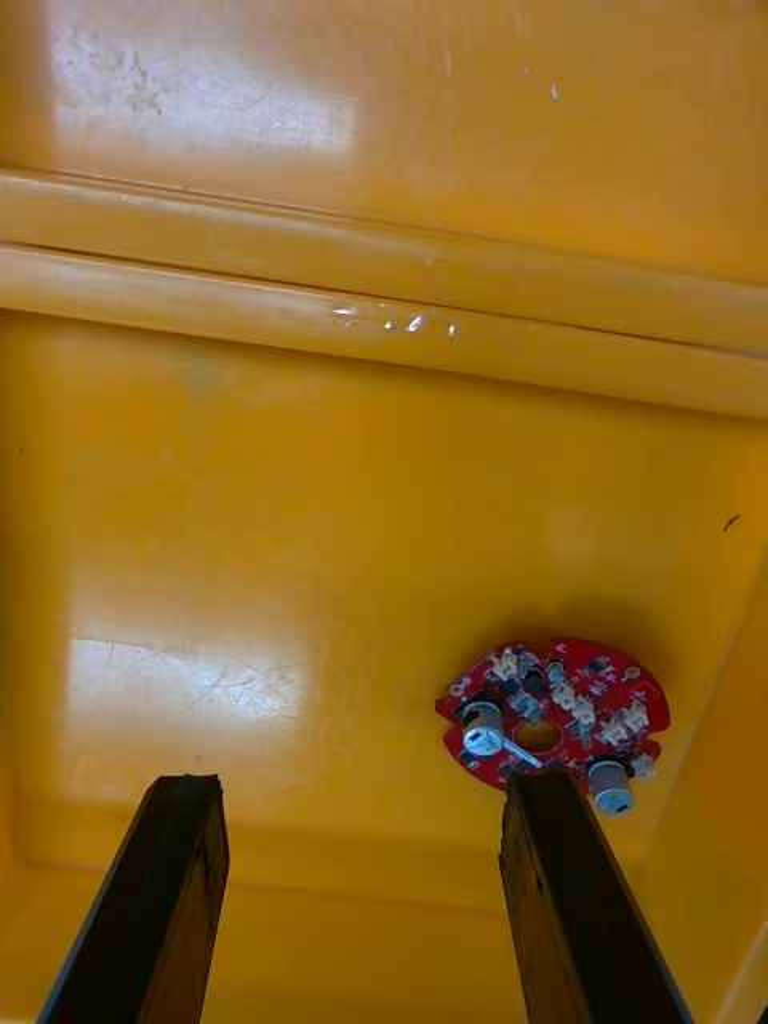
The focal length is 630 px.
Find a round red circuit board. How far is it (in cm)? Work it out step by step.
Pixel: (591, 701)
Edges: (440, 714), (669, 714)
Span in pixels = 669 − 440 = 229 px
Actual span ≈ 9.2 cm
Depth = focal length × actual span / span in pixels = 630 × 9.2 / 229 = 25.3 cm
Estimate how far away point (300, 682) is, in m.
0.267
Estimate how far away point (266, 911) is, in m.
0.303
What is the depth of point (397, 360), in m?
0.157
